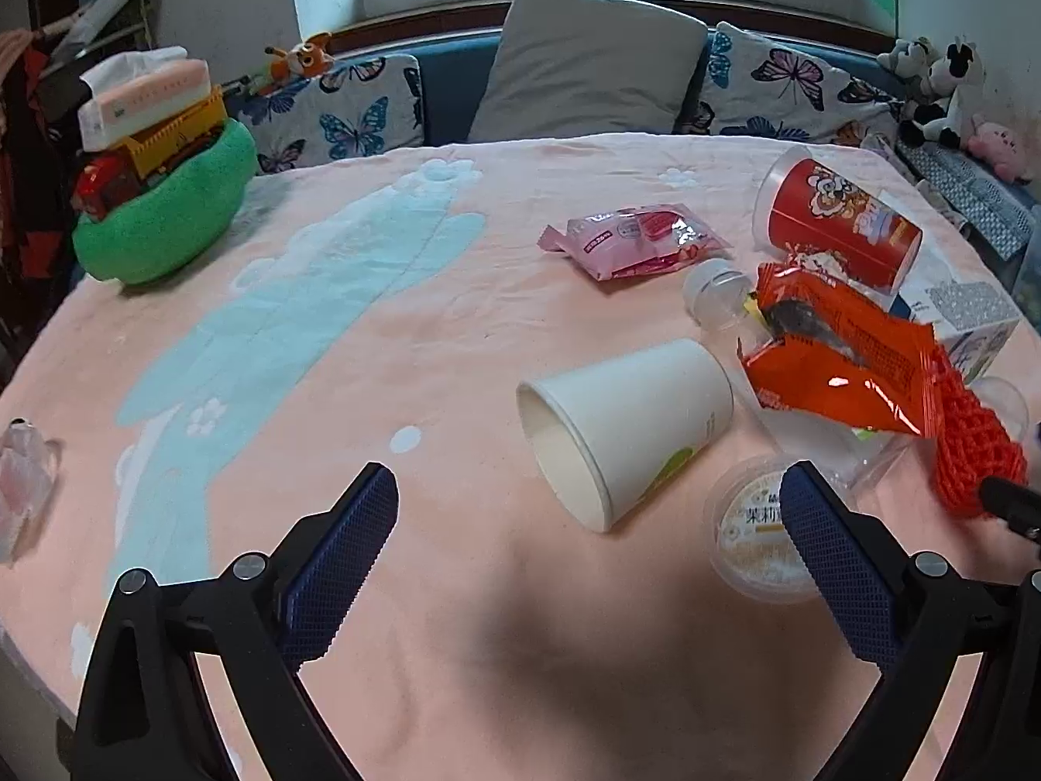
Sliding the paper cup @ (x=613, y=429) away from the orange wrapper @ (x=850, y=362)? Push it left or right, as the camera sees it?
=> Left
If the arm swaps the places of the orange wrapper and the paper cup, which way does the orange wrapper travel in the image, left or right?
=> Left
